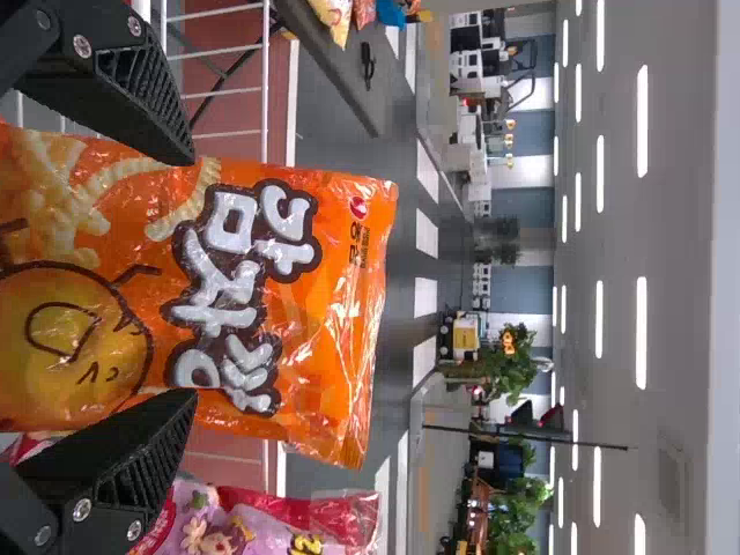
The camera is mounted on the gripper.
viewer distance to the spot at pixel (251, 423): 0.231 meters
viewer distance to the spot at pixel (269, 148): 2.313 meters
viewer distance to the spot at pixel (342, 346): 0.242 meters
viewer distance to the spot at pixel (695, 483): 3.437 meters
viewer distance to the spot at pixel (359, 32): 1.282 meters
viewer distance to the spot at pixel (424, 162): 5.862 meters
